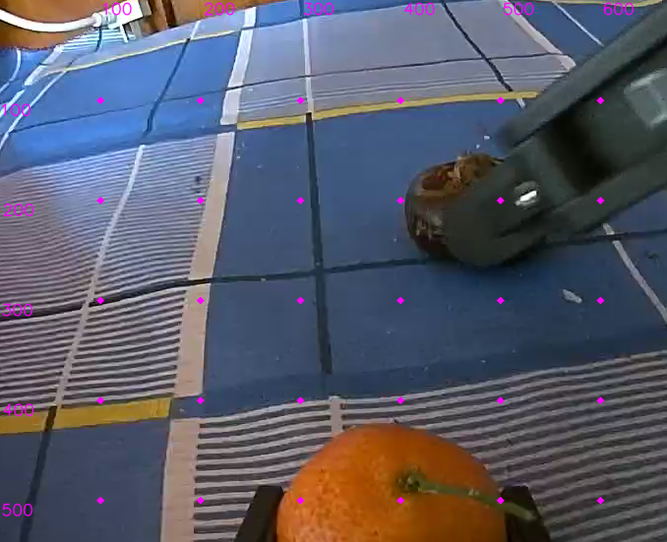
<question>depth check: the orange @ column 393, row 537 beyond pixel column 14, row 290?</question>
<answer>no</answer>
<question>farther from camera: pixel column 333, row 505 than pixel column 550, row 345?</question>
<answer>no</answer>
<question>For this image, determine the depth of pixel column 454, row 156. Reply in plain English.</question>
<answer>Measured from the camera, pixel column 454, row 156 is 23.1 cm away.</answer>
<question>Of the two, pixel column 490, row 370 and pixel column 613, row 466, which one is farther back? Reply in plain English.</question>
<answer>Of pixel column 490, row 370 and pixel column 613, row 466, the one farther from the camera is pixel column 490, row 370.</answer>
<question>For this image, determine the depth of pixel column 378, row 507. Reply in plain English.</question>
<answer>From the viewpoint of this photo, pixel column 378, row 507 is 8.7 cm away.</answer>
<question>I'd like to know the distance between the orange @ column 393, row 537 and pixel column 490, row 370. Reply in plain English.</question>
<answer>The actual distance between the orange @ column 393, row 537 and pixel column 490, row 370 is close to 7.3 cm.</answer>
